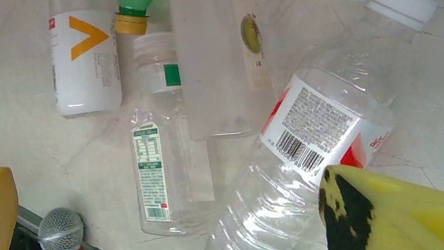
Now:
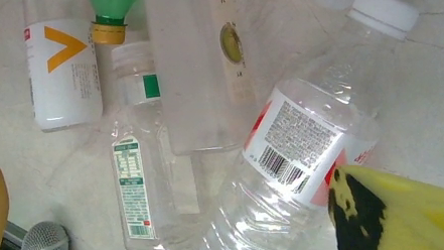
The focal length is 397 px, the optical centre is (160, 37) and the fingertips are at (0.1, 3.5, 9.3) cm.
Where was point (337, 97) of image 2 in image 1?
[354, 84]
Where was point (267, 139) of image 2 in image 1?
[285, 124]
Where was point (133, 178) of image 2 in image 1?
[152, 162]
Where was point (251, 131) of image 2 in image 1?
[269, 117]
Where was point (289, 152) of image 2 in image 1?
[306, 136]
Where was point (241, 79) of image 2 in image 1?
[259, 68]
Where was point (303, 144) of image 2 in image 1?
[320, 128]
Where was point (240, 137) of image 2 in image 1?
[257, 124]
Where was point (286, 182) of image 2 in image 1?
[302, 165]
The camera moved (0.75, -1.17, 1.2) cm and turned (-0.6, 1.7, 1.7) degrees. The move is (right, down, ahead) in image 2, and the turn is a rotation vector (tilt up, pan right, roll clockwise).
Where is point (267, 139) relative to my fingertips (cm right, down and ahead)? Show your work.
Same point in image 1: (285, 124)
Lens distortion: small
Corrected for the turn = (285, 124) rotated by (0.6, -1.7, -1.7) degrees = (274, 115)
Disparity in y = 115 - 139 = -24 px
Pixels from centre = 115 - 37 = 78 px
Depth = (focal length × move down - pixels from centre × move ahead) / disparity = (397 × (-1.17) - 78 × 1.2) / (-24) = (-464.49 - 93.6) / (-24) = -558.09 / (-24) = 23.3 cm
Right of the camera = (x - centre x) × depth / focal length = (267 - 160) × 23.3 / 397 = 6.3 cm
Down from the camera = (y - centre y) × depth / focal length = (139 - 37) × 23.3 / 397 = 6.0 cm
Offset = (right, down, depth) - fingertips = (6.3, 6.0, 23.3) - (0.1, 3.5, 9.3) = (6.2, 2.5, 14.0) cm
If I closed now, would that point be between the fingertips? no
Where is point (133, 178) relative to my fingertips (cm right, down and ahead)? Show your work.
Same point in image 1: (152, 162)
Lens distortion: small
Corrected for the turn = (152, 162) rotated by (0.6, -1.7, -1.7) degrees = (144, 158)
Disparity in y = 158 - 178 = -20 px
Pixels from centre = 158 - 37 = 121 px
Depth = (focal length × move down - pixels from centre × move ahead) / disparity = (397 × (-1.17) - 121 × 1.2) / (-20) = (-464.49 - 145.2) / (-20) = -609.69 / (-20) = 30.5 cm
Right of the camera = (x - centre x) × depth / focal length = (133 - 160) × 30.5 / 397 = -2.1 cm
Down from the camera = (y - centre y) × depth / focal length = (178 - 37) × 30.5 / 397 = 10.8 cm
Offset = (right, down, depth) - fingertips = (-2.1, 10.8, 30.5) - (0.1, 3.5, 9.3) = (-2.2, 7.3, 21.2) cm
If I closed now, would that point be between the fingertips? no
